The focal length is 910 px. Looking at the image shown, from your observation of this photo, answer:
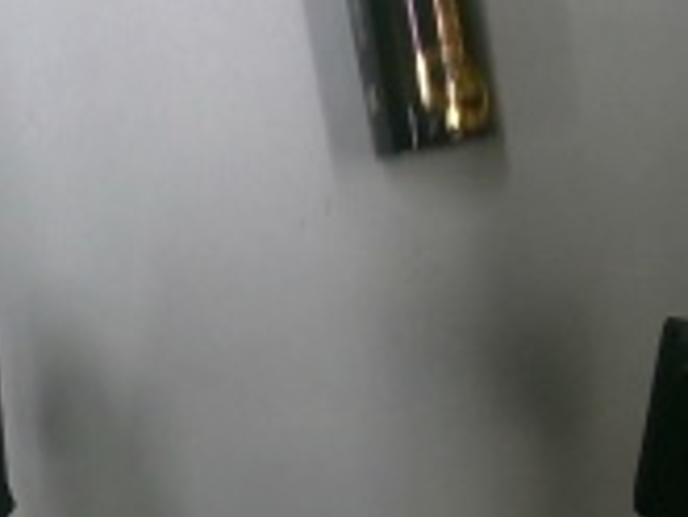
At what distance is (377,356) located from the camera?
0.114 meters

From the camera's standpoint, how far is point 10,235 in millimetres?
108

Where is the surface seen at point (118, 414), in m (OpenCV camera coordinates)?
(-0.028, 0.020, 0.111)

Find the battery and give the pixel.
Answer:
(423, 10)

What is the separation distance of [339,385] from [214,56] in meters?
0.043

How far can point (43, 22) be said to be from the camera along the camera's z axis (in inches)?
4.21

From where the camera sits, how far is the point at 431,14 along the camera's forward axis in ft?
0.322

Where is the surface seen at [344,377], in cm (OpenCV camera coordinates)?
(0.0, 1.5, 11.4)

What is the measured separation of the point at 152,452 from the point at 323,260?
0.106ft

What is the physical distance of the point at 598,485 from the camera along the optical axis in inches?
4.65

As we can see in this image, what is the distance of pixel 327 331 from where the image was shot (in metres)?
0.113

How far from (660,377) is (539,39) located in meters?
0.045

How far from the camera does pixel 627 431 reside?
11.8 centimetres

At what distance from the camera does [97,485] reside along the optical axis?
4.38 inches
